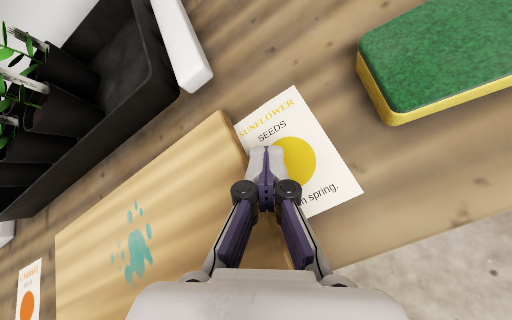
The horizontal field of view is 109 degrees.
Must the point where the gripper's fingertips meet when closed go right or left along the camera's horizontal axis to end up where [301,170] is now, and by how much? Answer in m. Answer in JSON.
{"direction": "right", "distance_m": 0.032}

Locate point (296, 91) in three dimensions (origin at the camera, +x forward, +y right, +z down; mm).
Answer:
(179, 39, -66)

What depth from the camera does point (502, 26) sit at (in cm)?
10.1

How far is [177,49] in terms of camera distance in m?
0.23

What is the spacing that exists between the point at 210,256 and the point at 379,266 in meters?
1.05

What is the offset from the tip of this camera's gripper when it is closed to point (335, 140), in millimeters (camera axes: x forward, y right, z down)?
(20, 59, -23)

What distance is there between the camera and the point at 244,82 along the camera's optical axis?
20.8 cm

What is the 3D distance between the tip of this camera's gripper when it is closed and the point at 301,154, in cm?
4.6

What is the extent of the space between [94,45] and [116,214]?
33.9 cm

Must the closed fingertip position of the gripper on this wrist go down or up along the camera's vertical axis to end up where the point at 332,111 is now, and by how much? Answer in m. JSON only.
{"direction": "up", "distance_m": 0.049}

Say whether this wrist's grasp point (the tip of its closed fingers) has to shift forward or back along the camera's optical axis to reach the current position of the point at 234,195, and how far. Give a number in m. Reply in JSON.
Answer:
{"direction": "back", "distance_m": 0.039}

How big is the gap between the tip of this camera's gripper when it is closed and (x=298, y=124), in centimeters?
6.2

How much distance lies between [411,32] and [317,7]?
0.348 ft

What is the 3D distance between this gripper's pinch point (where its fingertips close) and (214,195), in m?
0.06

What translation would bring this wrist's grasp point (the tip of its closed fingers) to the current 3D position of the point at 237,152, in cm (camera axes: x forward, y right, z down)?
(3.5, -2.5, -1.4)

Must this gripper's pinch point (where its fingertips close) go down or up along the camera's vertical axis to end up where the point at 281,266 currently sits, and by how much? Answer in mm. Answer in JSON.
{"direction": "down", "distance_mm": 72}

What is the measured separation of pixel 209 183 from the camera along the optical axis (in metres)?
0.18

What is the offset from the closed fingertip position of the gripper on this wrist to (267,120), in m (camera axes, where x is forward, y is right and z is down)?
(0.049, 0.004, -0.046)

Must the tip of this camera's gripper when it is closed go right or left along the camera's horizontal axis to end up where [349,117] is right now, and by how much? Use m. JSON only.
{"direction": "right", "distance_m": 0.070}

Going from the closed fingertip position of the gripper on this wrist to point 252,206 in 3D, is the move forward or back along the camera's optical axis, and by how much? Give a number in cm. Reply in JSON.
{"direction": "back", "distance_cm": 3.5}
